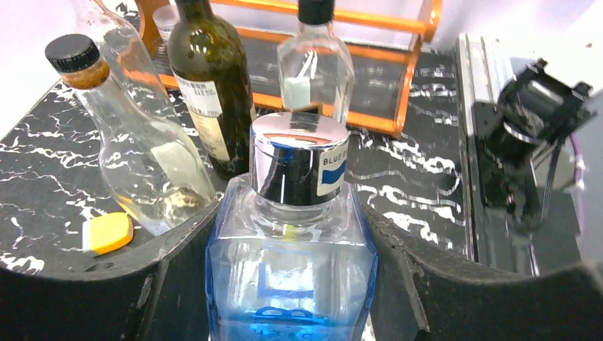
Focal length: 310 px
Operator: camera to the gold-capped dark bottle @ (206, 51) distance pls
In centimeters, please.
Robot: 27.4 cm.
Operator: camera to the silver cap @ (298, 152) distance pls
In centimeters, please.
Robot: 9.5 cm.
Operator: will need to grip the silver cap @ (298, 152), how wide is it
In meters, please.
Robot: 0.033 m.
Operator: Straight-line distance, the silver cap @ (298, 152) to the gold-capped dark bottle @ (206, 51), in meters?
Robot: 0.222 m.
